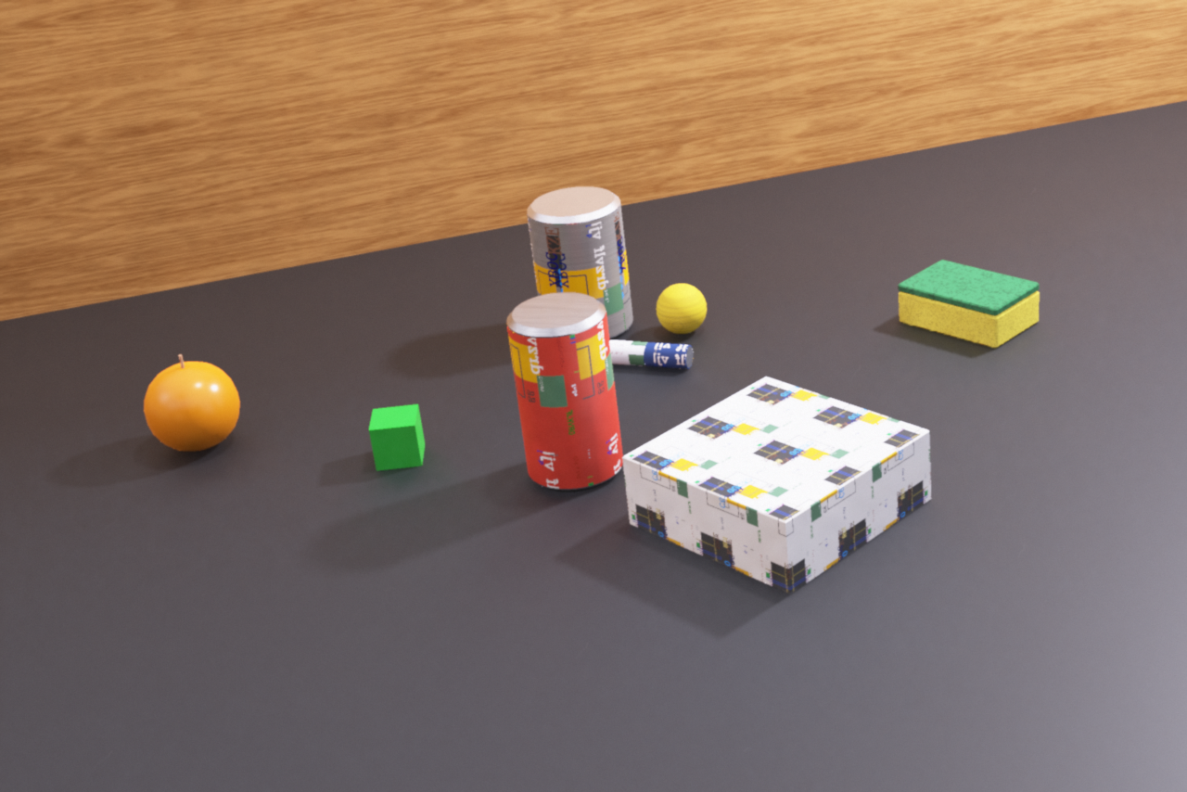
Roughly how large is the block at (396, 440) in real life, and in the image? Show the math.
Real span ≈ 4.3 cm
Opposite edges: (393, 408), (400, 467)
Span in pixels = √((400 − 393)² + (467 − 408)²) = 59 px
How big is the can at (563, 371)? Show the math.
Real span ≈ 13.4 cm
Opposite edges: (552, 293), (581, 490)
Span in pixels = √((581 − 552)² + (490 − 293)²) = 199 px
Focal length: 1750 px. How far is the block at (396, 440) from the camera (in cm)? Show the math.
Distance = focal length × real span ÷ span in pixels = 1750 × 4.3 ÷ 59 = 127.5 cm
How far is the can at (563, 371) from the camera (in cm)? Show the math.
Distance = focal length × real span ÷ span in pixels = 1750 × 13.4 ÷ 199 = 117.8 cm
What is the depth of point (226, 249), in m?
1.62
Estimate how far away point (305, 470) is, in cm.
125.1
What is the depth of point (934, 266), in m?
1.37
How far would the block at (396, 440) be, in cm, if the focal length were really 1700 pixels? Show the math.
Distance = focal length × real span ÷ span in pixels = 1700 × 4.3 ÷ 59 = 123.9 cm
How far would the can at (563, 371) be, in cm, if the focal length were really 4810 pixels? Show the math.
Distance = focal length × real span ÷ span in pixels = 4810 × 13.4 ÷ 199 = 323.9 cm
